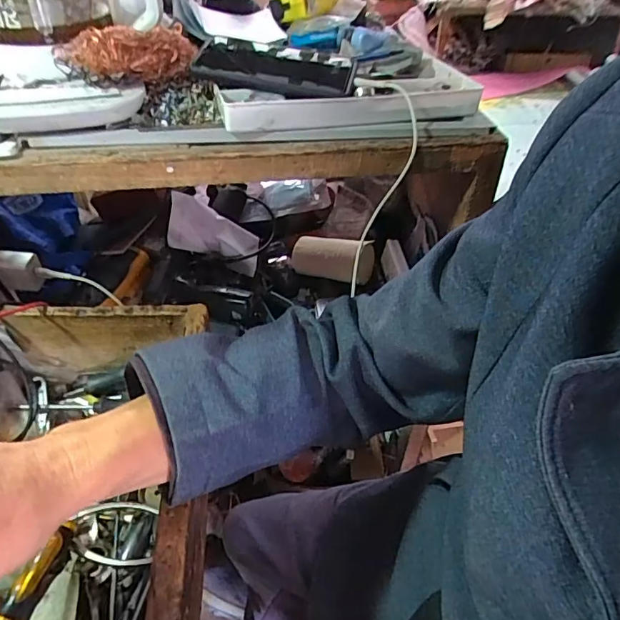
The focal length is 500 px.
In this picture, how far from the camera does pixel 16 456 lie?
0.833ft

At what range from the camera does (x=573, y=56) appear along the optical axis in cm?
211.5

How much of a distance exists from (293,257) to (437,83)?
38.9 centimetres

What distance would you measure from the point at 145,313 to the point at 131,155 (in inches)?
5.90

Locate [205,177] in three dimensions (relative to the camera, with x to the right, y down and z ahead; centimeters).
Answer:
(-10.2, -12.9, 48.8)

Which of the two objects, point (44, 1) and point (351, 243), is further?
point (351, 243)

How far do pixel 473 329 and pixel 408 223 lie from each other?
558mm

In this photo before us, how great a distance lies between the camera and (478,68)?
7.433ft

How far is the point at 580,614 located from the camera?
0.216 m

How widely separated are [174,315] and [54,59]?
0.259 m

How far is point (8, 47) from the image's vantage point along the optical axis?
464mm

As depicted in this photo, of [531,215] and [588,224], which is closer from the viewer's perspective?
[588,224]

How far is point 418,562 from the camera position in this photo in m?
0.435

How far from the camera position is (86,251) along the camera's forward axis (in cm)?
83.9

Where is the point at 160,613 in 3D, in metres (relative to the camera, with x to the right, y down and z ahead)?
(-0.086, 0.176, 0.289)

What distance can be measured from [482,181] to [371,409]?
0.290 meters

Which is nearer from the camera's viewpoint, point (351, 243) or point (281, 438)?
point (281, 438)

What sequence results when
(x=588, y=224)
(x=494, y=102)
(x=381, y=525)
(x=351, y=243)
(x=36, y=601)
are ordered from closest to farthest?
(x=588, y=224) → (x=36, y=601) → (x=381, y=525) → (x=351, y=243) → (x=494, y=102)

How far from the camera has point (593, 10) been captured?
2.024 metres

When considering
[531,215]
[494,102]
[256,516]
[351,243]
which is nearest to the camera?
[531,215]

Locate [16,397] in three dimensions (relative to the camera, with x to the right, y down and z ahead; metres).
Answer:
(-0.268, 0.080, 0.457)

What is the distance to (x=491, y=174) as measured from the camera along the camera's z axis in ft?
1.737

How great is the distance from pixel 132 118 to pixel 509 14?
6.615ft
